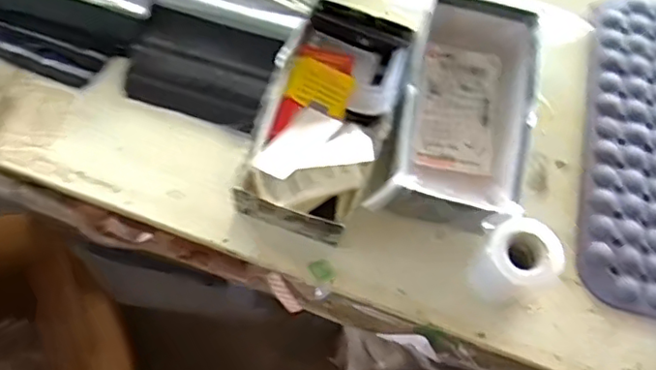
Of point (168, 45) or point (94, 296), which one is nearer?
point (168, 45)

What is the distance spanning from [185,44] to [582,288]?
440 mm

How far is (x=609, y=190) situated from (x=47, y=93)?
0.547m

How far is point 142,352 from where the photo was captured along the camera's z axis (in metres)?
1.228

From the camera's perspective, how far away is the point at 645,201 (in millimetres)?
592

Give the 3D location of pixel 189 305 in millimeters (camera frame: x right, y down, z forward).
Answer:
(-306, 264, 1269)

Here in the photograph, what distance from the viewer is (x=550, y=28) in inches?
23.08

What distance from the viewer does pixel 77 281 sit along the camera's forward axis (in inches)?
36.93

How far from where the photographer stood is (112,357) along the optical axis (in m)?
0.979

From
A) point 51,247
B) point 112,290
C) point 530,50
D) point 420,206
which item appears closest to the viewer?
point 420,206

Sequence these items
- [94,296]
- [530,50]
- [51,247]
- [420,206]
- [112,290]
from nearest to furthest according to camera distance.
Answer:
[420,206], [530,50], [51,247], [94,296], [112,290]

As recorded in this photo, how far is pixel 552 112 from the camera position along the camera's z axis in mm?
615

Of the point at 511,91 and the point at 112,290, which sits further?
the point at 112,290

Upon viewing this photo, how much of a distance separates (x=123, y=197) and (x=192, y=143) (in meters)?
0.082

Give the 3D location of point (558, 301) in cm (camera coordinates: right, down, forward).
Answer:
(20.7, 10.7, 55.6)

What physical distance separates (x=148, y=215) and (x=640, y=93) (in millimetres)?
495

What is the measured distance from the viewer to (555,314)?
1.809ft

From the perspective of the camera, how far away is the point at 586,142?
2.006 feet

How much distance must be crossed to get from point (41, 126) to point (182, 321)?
793 mm

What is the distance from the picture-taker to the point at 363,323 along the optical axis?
0.546 metres

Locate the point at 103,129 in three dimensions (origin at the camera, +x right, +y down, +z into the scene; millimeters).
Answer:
(-219, -54, 564)

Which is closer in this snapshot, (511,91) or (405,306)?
(405,306)

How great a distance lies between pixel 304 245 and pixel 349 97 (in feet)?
0.497
